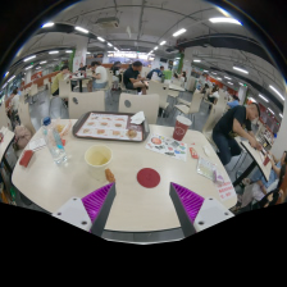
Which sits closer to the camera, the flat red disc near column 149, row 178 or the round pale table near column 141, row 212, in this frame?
the round pale table
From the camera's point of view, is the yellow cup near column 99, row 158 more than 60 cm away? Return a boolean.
false
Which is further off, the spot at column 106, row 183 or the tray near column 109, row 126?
the tray near column 109, row 126
